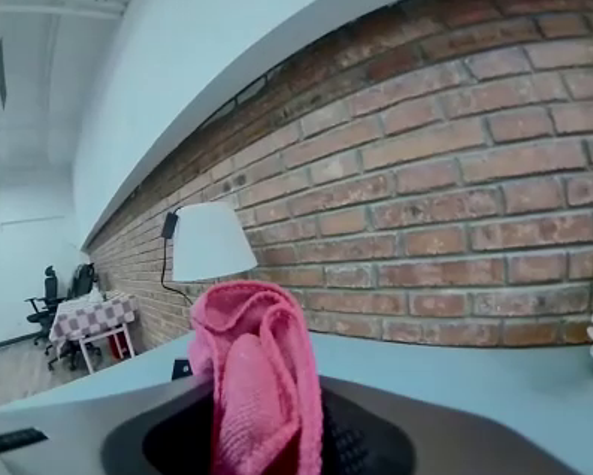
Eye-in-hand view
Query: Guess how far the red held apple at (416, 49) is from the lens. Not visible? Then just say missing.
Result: missing
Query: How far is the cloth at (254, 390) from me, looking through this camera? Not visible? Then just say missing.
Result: The camera is separated from the cloth at (254, 390) by 2.5 in.
